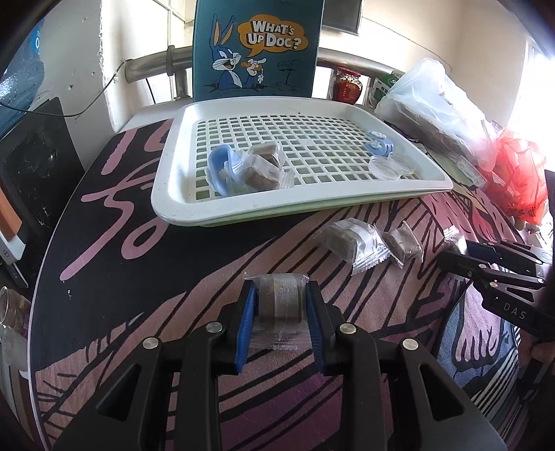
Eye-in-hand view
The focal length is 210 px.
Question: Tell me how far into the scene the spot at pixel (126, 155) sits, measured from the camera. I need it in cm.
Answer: 22

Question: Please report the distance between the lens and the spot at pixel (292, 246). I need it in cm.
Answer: 15

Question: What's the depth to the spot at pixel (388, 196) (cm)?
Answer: 16

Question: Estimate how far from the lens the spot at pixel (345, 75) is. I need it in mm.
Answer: 416

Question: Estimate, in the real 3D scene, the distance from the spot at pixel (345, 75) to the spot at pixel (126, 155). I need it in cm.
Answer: 52

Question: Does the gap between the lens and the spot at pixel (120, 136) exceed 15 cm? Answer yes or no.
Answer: yes

